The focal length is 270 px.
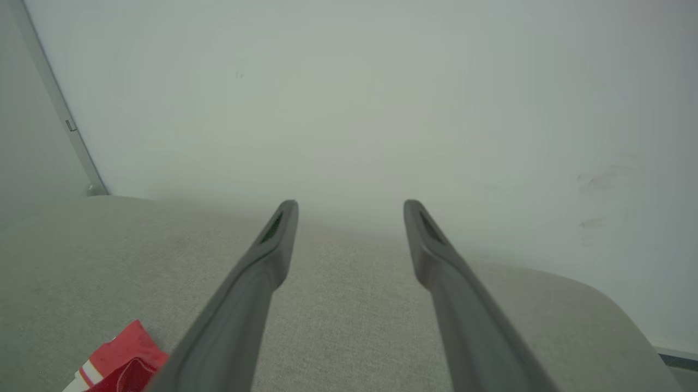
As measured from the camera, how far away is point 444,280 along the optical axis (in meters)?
0.074

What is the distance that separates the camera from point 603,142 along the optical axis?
17.16 inches

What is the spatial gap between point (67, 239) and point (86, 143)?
0.614 meters

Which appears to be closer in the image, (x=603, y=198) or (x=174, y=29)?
(x=603, y=198)

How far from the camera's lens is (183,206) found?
820 mm

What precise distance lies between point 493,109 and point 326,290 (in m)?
0.413

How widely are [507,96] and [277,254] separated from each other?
0.509m

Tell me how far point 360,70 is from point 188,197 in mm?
639

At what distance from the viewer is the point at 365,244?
464 mm

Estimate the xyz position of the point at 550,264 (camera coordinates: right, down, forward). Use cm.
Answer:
(44.0, 16.0, 55.9)

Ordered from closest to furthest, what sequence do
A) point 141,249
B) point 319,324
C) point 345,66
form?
point 319,324, point 141,249, point 345,66

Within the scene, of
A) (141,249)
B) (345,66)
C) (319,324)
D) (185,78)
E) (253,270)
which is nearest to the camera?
(253,270)

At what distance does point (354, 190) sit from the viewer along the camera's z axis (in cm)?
61.9

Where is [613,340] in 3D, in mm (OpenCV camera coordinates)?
(341, 192, 317)

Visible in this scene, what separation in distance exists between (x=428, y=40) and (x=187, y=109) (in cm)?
57.7

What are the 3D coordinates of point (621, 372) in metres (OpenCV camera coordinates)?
(0.314, 0.209, 0.278)

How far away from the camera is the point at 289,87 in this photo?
21.95 inches

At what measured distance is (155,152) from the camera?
2.511 ft

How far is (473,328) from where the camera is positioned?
0.202 ft

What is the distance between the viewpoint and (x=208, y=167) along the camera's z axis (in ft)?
2.375

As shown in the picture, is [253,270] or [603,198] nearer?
[253,270]

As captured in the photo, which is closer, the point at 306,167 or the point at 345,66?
the point at 345,66

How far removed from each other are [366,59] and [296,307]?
43.4 cm
